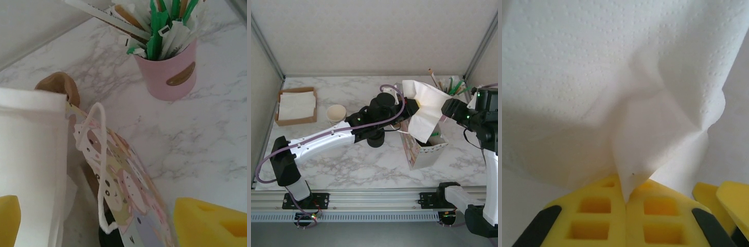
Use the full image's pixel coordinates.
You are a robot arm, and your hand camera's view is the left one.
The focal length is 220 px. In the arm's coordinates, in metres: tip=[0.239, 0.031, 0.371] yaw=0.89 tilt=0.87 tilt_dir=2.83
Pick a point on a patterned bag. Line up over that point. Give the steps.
Patterned bag: at (135, 194)
Where the gripper would land: (172, 205)
Gap right in the image: about -0.019 m
Gap up in the image: about 0.011 m
Image right, in the arm's axes = (cos(yaw), sin(yaw)) = (cos(0.89), sin(0.89)) = (0.629, 0.777)
Image up, in the arm's axes = (-sin(yaw), cos(yaw)) = (-0.777, 0.629)
Move = gap right * image right + gap up * image up = -0.019 * (0.629, 0.777) + 0.011 * (-0.777, 0.629) = (-0.020, -0.008) m
Goal = tip + move = (0.239, 0.031) + (-0.020, -0.008) = (0.219, 0.023) m
Length of the move = sqrt((-0.020)^2 + (-0.008)^2) = 0.022 m
Lined up before moving (within 0.02 m)? 0.022 >= 0.02, so no
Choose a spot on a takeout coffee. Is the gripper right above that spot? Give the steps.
Takeout coffee: at (108, 243)
Where the gripper would land: (172, 205)
Gap right in the image: about -0.079 m
Gap up in the image: about -0.051 m
Image right, in the arm's axes = (cos(yaw), sin(yaw)) = (cos(0.89), sin(0.89)) = (0.629, 0.777)
Image up, in the arm's axes = (-sin(yaw), cos(yaw)) = (-0.777, 0.629)
Move = gap right * image right + gap up * image up = -0.079 * (0.629, 0.777) + (-0.051) * (-0.777, 0.629) = (-0.010, -0.093) m
Goal = tip + move = (0.239, 0.031) + (-0.010, -0.093) = (0.229, -0.062) m
Length of the move = sqrt((-0.010)^2 + (-0.093)^2) = 0.094 m
Lined up (within 0.02 m)? 0.094 >= 0.02, so no
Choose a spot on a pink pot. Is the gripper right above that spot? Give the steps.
Pink pot: at (170, 72)
Where the gripper would land: (172, 205)
Gap right in the image: about 0.030 m
Gap up in the image: about 0.206 m
Image right, in the arm's axes = (cos(yaw), sin(yaw)) = (cos(0.89), sin(0.89)) = (0.629, 0.777)
Image up, in the arm's axes = (-sin(yaw), cos(yaw)) = (-0.777, 0.629)
Move = gap right * image right + gap up * image up = 0.030 * (0.629, 0.777) + 0.206 * (-0.777, 0.629) = (-0.141, 0.153) m
Goal = tip + move = (0.239, 0.031) + (-0.141, 0.153) = (0.098, 0.184) m
Length of the move = sqrt((-0.141)^2 + 0.153^2) = 0.208 m
Lined up (within 0.02 m)? 0.208 >= 0.02, so no
